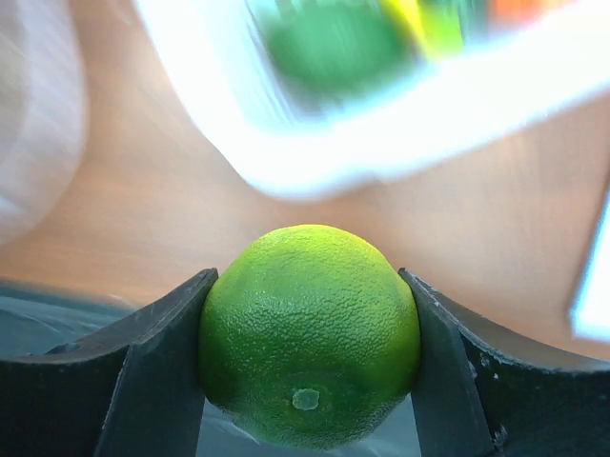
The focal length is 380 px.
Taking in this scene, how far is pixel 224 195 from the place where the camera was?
279 mm

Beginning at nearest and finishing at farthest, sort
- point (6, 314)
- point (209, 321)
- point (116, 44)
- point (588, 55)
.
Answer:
point (209, 321) < point (588, 55) < point (116, 44) < point (6, 314)

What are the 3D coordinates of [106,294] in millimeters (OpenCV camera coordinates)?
(-168, 49, 303)

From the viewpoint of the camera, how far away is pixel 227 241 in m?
0.28

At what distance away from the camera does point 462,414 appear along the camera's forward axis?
0.266ft

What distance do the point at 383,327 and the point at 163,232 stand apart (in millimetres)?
231

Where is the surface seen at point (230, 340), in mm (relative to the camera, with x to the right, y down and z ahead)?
(-23, 29, 104)

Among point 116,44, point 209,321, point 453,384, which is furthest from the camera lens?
point 116,44

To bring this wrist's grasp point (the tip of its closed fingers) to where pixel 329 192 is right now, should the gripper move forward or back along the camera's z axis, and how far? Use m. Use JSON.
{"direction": "forward", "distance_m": 0.122}

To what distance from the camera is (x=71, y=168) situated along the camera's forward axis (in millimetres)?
286

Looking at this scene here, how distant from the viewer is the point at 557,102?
244 millimetres

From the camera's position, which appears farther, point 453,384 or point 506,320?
point 506,320

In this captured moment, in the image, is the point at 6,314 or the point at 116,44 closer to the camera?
the point at 116,44

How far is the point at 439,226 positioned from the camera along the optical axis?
0.878 ft

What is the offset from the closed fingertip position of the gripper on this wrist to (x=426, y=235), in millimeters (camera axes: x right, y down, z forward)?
(83, -17, 120)

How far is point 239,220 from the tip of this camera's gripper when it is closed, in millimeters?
145

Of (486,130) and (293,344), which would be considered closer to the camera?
(293,344)

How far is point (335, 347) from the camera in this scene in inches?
3.87

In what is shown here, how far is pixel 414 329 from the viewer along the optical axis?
111 millimetres

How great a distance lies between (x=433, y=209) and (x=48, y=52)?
30.3 cm

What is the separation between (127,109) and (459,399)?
0.939 feet

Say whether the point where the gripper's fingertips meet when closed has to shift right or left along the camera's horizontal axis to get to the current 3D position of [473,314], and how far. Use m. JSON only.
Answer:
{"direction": "right", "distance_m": 0.044}

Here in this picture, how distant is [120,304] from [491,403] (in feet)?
0.99

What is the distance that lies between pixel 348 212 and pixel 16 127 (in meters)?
0.26

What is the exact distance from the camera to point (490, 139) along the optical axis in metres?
0.25

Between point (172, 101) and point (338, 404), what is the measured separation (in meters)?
0.25

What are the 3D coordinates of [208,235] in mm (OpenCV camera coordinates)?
(-80, 1, 286)
